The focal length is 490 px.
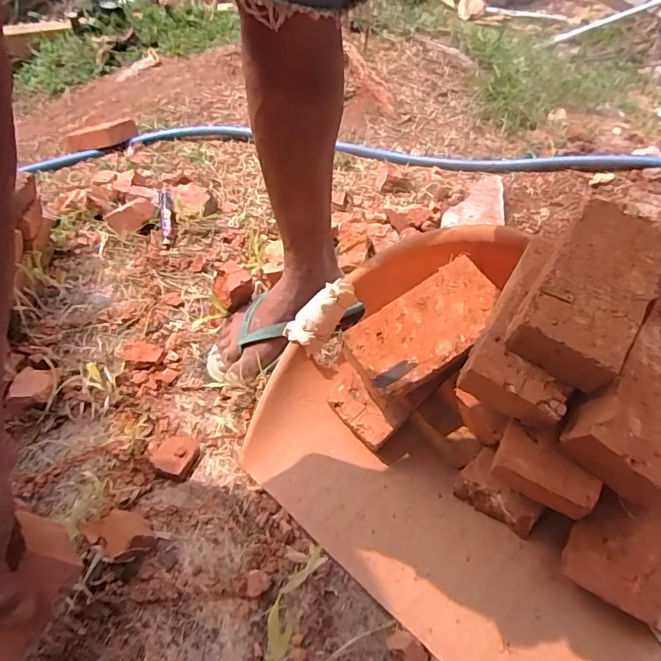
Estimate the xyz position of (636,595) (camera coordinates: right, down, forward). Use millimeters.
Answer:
(233, 202, 368)

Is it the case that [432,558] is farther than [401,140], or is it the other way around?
[401,140]

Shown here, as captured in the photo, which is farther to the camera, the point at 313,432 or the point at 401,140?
the point at 401,140

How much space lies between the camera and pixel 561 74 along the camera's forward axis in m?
1.128

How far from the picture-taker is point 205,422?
602mm

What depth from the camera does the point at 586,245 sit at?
397mm

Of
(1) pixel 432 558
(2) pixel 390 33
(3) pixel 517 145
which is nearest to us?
(1) pixel 432 558

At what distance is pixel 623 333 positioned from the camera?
0.358 metres

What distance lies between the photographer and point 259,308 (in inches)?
25.76

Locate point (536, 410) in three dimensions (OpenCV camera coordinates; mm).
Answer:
(164, 63, 382)

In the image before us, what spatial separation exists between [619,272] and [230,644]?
1.500 ft

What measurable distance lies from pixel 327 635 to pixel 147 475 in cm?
25.5

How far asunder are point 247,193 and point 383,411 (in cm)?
58.0

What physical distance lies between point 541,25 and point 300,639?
1796 millimetres

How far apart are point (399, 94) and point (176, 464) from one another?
0.901 m

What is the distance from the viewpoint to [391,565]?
0.467 m

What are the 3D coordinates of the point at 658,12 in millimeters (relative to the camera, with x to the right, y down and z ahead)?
(1044, -1015, 1488)

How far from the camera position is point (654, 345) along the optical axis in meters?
0.391

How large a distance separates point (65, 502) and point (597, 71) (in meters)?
1.456

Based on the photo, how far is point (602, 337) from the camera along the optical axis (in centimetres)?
35.4

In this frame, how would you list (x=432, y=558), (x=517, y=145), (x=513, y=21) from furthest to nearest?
(x=513, y=21) → (x=517, y=145) → (x=432, y=558)

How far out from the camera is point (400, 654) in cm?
41.0

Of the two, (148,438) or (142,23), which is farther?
(142,23)
